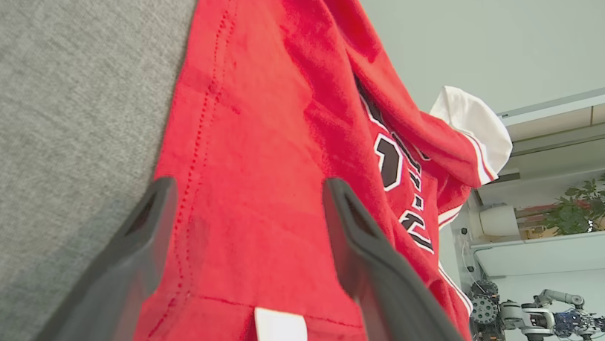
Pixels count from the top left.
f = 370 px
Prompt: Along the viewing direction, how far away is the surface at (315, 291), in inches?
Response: 6.5 in.

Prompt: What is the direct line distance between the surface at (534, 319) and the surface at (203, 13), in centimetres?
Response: 315.4 cm.

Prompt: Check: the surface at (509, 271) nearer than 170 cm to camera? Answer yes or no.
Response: No.

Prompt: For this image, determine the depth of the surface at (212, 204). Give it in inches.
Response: 4.9 in.

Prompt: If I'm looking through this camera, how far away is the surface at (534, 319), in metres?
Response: 2.663 m.

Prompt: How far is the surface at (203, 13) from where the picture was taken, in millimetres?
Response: 132 mm.

